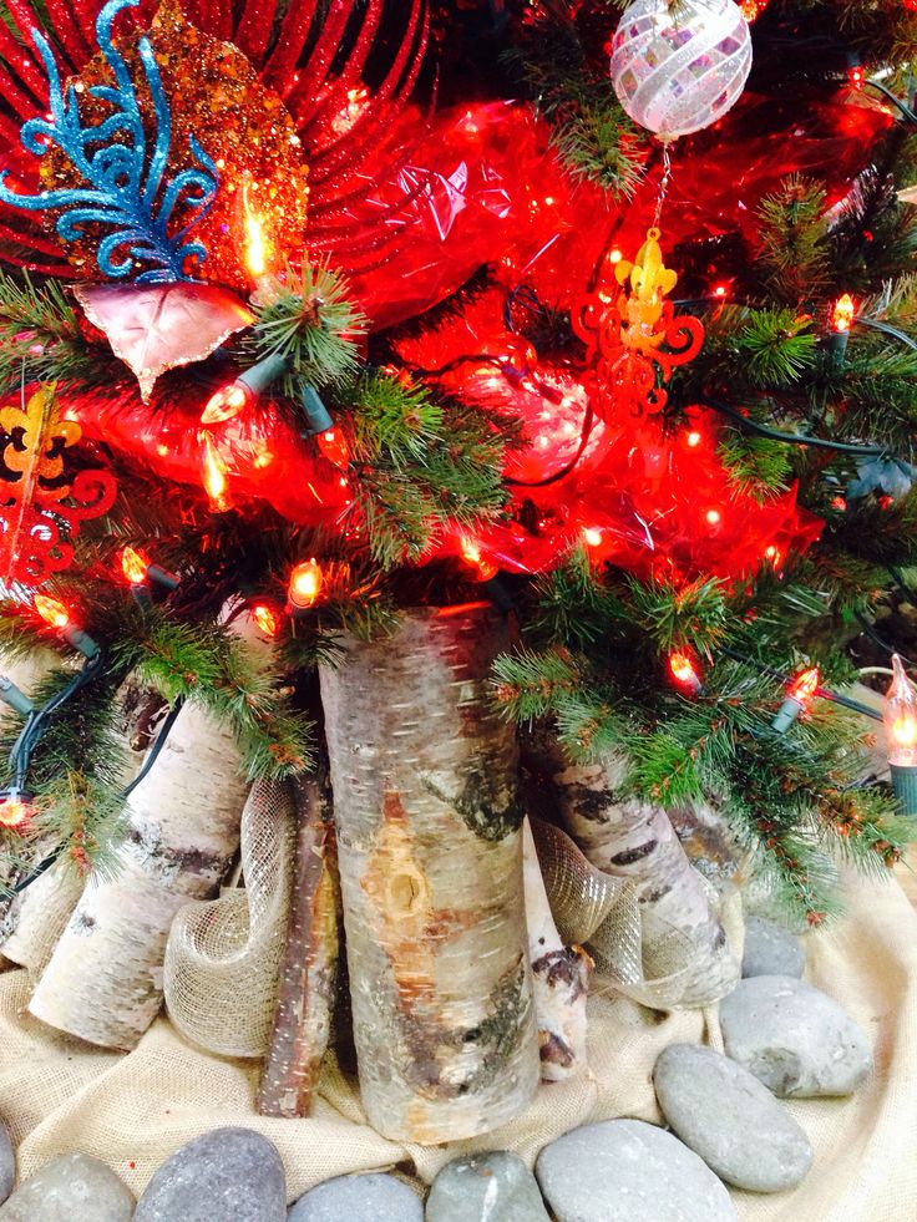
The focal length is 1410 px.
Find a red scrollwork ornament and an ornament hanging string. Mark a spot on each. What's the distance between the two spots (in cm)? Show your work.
Red scrollwork ornament: at (636, 331), depth ≈ 73.8 cm
Ornament hanging string: at (663, 183), depth ≈ 73.3 cm
Offset in the image plane ≈ 7.7 cm
Depth offset = 73.8 - 73.3 = 0.5 cm
Total distance = √(offset in the image plane² + depth offset²) = √(7.7² + 0.5²) = 7.7 cm
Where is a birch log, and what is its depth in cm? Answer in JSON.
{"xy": [430, 877], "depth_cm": 87.4}
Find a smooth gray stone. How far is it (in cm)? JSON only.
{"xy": [730, 1120], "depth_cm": 94.5}
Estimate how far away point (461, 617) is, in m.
0.850
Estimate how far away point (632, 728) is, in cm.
73.7
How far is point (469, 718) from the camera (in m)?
0.861
